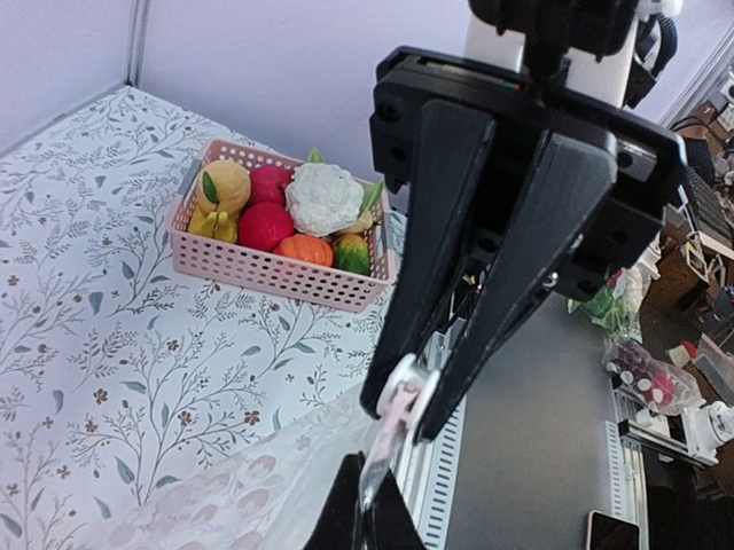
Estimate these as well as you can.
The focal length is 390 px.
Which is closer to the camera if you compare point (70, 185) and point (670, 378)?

Point (70, 185)

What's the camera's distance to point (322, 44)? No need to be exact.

Around 63 cm

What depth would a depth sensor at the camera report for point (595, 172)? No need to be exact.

Around 8 cm

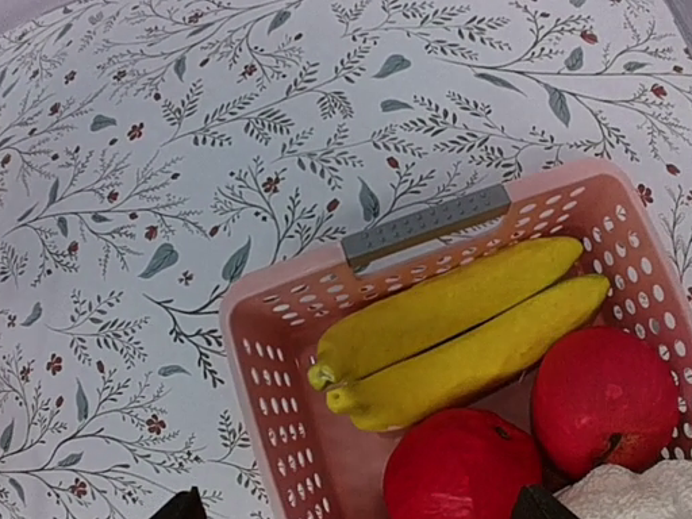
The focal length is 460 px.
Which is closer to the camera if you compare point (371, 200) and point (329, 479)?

Point (329, 479)

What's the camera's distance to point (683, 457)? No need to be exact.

Around 19 cm

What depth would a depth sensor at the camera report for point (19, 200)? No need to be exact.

Around 36 cm

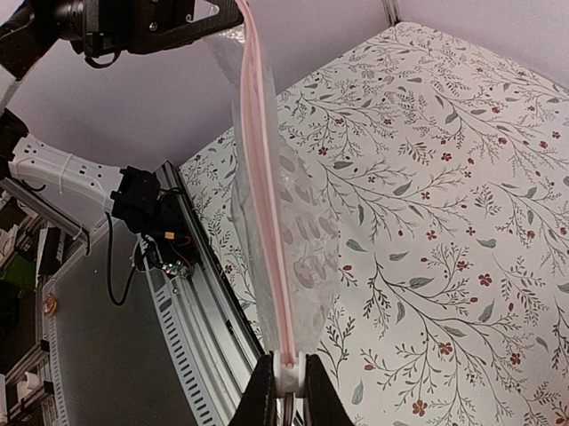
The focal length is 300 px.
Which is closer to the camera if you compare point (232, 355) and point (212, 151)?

Point (232, 355)

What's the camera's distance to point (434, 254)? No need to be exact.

Around 35 cm

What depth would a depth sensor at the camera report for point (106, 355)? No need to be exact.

Around 45 cm

